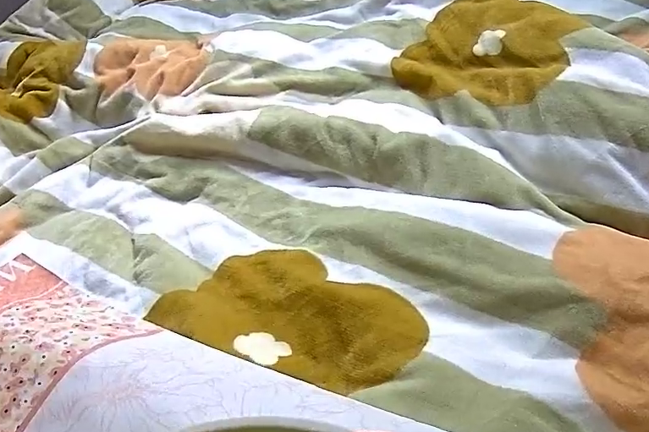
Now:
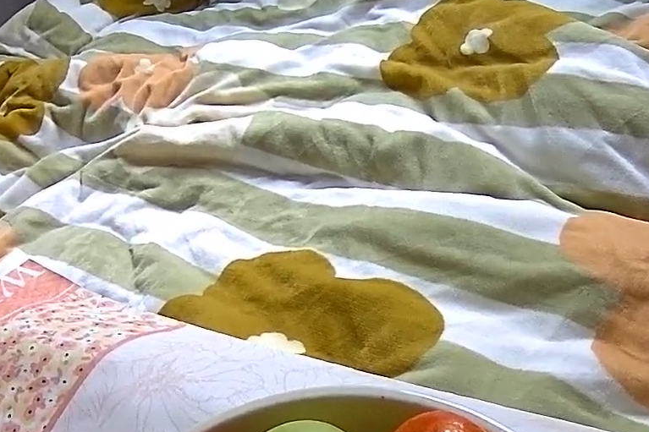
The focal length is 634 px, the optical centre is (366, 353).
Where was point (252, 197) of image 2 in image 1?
[254, 192]
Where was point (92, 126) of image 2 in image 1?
[105, 111]
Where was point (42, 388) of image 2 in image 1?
[19, 388]
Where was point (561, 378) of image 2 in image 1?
[540, 398]
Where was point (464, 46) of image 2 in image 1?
[477, 46]
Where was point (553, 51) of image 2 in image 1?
[565, 57]
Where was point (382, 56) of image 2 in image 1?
[394, 53]
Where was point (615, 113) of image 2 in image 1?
[622, 125]
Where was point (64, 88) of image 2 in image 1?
[80, 71]
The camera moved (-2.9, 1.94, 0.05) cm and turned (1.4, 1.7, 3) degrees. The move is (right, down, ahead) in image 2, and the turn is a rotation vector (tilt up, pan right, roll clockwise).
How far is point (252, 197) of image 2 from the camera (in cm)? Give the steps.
In image 1: (254, 192)
Lens distortion: small
With the camera's turn undone = (254, 192) rotated by (-1.4, -1.7, -3) degrees = (227, 214)
Shift in x = 227 - 252 = -25 px
Pixels from centre = 227 - 366 = -139 px
Depth = (focal length * move right - pixels from centre * move ahead) / shift = (634 * (-2.9) - (-139) * 0.05) / (-25) = (-1838.6 - (-6.95)) / (-25) = -1831.65 / (-25) = 73.3 cm
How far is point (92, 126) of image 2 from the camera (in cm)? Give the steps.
In image 1: (105, 111)
Lens distortion: too large to triangulate
Estimated depth ~ 92.8 cm
